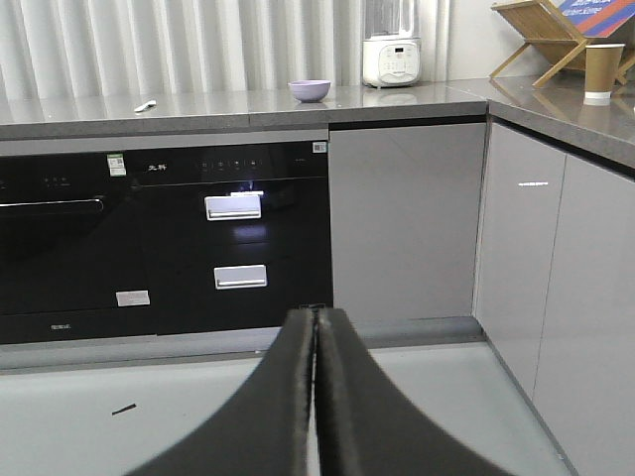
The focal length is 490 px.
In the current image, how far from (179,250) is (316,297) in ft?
1.52

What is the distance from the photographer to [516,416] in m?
1.37

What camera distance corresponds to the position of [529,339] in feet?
4.12

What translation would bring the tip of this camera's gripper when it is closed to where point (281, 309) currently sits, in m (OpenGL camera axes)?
(-0.118, -0.259, -1.510)

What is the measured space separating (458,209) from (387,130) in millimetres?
342

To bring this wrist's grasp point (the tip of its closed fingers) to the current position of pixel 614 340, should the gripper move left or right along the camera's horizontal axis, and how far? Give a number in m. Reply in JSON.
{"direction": "right", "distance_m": 0.538}

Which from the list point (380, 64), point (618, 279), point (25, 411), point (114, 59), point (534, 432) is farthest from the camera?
point (114, 59)

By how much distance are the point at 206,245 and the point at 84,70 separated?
977 millimetres

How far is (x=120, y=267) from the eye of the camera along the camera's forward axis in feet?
5.04

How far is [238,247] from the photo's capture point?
1.54 meters

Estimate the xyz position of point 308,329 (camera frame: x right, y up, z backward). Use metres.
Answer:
(-0.002, -0.023, -0.104)

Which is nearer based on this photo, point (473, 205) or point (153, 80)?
point (473, 205)

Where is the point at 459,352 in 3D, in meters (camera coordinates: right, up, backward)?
(0.474, -0.433, -1.650)

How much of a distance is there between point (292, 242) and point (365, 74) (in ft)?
2.47

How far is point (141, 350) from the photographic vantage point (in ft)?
5.48

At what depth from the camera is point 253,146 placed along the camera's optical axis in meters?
1.42

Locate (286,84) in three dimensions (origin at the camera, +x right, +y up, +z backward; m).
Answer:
(-0.125, 0.559, -2.001)

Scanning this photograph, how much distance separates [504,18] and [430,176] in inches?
32.19

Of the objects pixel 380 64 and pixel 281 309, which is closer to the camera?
pixel 281 309

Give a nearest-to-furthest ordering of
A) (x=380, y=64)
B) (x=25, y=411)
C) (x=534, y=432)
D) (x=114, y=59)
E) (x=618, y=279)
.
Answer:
(x=618, y=279), (x=534, y=432), (x=25, y=411), (x=380, y=64), (x=114, y=59)

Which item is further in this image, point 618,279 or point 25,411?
point 25,411

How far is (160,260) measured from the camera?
1.54 metres

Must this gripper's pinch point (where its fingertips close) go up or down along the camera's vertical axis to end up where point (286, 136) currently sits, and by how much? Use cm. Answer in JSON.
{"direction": "up", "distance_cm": 27.8}

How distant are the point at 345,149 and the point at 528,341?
708 millimetres

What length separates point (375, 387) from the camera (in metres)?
0.08

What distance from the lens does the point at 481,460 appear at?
0.205 feet

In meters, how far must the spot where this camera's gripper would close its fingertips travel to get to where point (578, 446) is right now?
1.17
